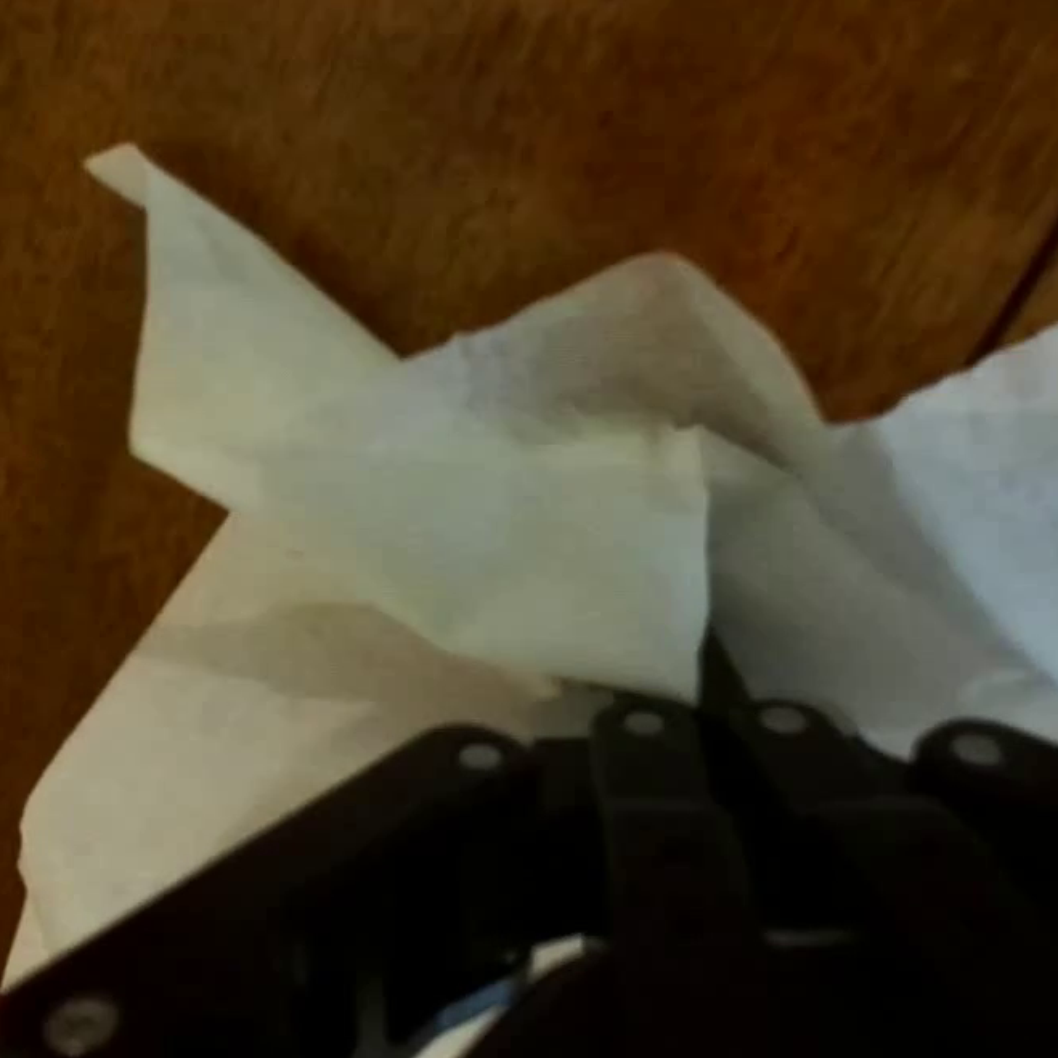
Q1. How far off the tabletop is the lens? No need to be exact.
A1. 16cm

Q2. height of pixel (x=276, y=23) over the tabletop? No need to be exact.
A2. 0cm

